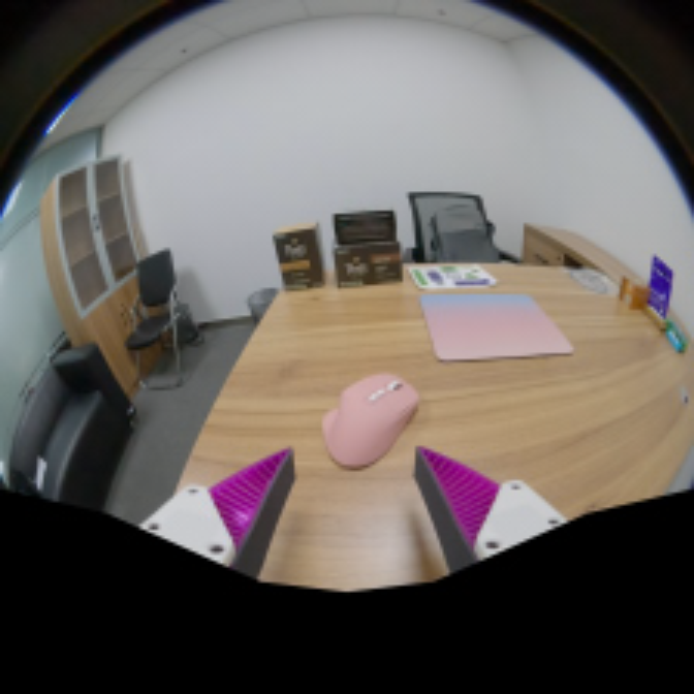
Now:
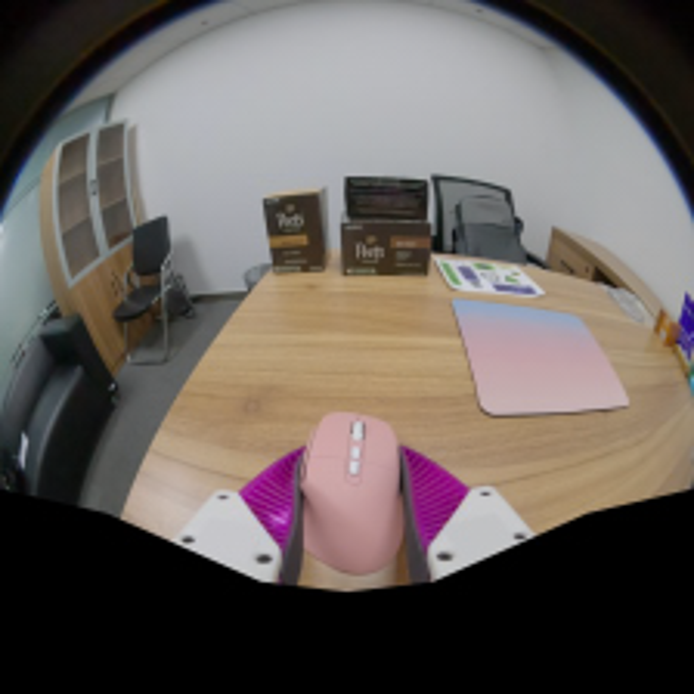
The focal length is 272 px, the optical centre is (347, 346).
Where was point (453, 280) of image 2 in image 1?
[422, 282]
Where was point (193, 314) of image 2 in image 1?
[201, 340]
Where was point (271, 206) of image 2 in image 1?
[279, 240]
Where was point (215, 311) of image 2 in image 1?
[222, 335]
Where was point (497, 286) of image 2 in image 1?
[457, 282]
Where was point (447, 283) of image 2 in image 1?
[416, 285]
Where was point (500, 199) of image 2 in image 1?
[471, 207]
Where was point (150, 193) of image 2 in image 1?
[149, 228]
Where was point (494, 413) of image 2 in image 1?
[446, 359]
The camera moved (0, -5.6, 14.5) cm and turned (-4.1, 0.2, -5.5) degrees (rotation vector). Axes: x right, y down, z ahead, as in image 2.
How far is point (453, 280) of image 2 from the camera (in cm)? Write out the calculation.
Same point in image 1: (422, 282)
Lens distortion: too large to triangulate
Estimated depth ≈ 43.5 cm
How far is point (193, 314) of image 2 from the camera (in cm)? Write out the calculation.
Same point in image 1: (201, 340)
Lens distortion: too large to triangulate
Estimated depth ≈ 183.7 cm
